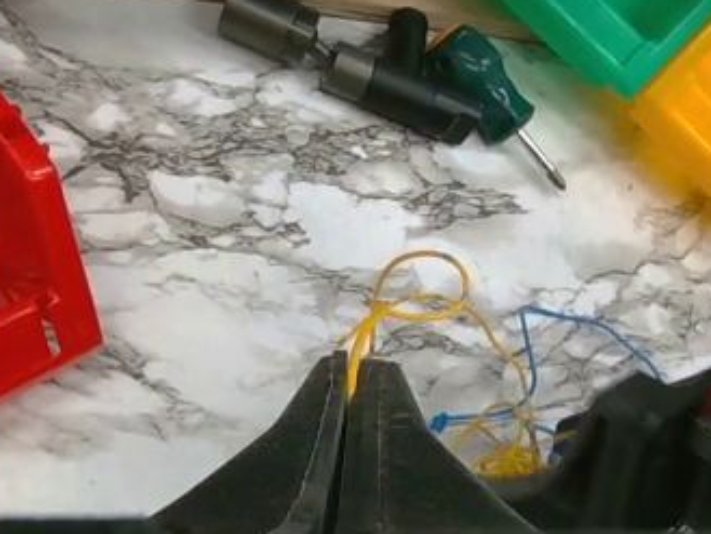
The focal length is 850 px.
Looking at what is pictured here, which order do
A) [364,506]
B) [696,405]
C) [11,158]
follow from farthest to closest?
[11,158] → [696,405] → [364,506]

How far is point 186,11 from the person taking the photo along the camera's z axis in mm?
385

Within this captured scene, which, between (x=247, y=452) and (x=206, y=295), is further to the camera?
(x=206, y=295)

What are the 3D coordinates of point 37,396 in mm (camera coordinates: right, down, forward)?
(-107, 44, 290)

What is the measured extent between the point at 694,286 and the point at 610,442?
28.0 centimetres

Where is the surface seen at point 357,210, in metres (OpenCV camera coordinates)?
(0.001, -0.025, 0.378)

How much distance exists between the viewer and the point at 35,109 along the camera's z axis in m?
0.33

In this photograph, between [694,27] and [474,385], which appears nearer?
[474,385]

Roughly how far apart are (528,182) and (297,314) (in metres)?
0.15

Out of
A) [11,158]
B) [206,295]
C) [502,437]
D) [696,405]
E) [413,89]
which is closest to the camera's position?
[696,405]

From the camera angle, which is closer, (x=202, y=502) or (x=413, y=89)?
(x=202, y=502)

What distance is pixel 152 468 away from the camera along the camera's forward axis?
295 mm

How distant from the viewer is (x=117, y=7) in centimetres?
37.1

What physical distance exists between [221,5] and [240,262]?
13.0cm

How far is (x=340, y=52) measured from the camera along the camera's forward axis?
1.255 feet

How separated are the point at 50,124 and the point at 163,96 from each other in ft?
0.16

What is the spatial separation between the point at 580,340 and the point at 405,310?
9.4 cm

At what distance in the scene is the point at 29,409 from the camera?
0.29 meters

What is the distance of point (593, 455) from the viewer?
0.21m

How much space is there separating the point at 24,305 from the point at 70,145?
9.8cm

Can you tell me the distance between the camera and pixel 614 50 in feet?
1.39

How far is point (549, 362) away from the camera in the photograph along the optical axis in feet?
1.27

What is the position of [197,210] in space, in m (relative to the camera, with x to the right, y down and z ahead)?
(-0.063, -0.022, 0.345)
